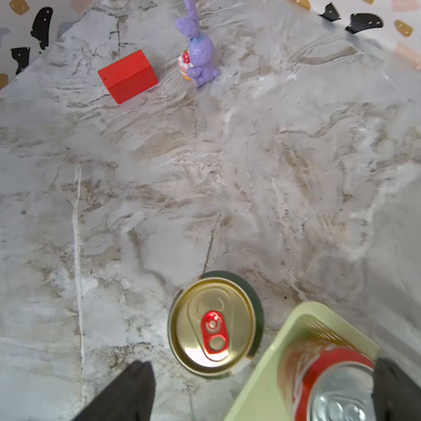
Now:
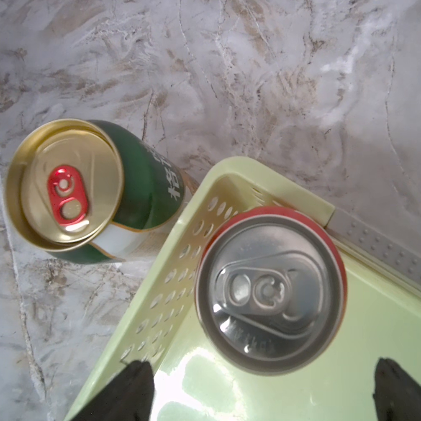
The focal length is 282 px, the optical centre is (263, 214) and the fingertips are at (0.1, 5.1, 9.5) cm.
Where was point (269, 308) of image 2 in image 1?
out of view
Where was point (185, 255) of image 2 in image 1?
[270, 372]
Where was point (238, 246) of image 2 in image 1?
[331, 380]
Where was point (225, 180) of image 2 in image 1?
[303, 318]
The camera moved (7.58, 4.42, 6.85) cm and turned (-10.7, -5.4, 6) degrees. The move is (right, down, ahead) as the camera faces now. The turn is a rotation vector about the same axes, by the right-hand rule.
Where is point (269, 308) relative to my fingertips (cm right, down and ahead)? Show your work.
Same point in image 1: out of view, so can't triangulate
Depth ≈ 10.6 cm
Right of the camera ≈ 0.2 cm
Down from the camera ≈ 3.3 cm
Offset = (right, down, depth) − fingertips = (0.2, 3.3, 10.6) − (0.1, 5.1, 9.5) = (0.1, -1.8, 1.1) cm
Between the fingers? no
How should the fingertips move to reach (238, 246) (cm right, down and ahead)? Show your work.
Same point in image 1: (331, 380)
Lens distortion: small
Corrected for the turn = (331, 380) rotated by (10.7, 5.4, -6) degrees = (366, 310)
Disparity in x = 366 − 238 = 128 px
Pixels from centre = 366 − 263 = 103 px
Depth = (focal length × move right − pixels from centre × move ahead) ÷ disparity = (282 × 7.58 − 103 × 6.85) ÷ 128 = (2137.56 − 705.55) ÷ 128 = 1432.01 ÷ 128 = 11.2 cm
Right of the camera = (x − centre x) × depth ÷ focal length = (238 − 263) × 11.2 ÷ 282 = -1.0 cm
Down from the camera = (y − centre y) × depth ÷ focal length = (246 − 214) × 11.2 ÷ 282 = 1.3 cm
Offset = (right, down, depth) − fingertips = (-1.0, 1.3, 11.2) − (0.1, 5.1, 9.5) = (-1.1, -3.8, 1.7) cm
Between the fingers? no
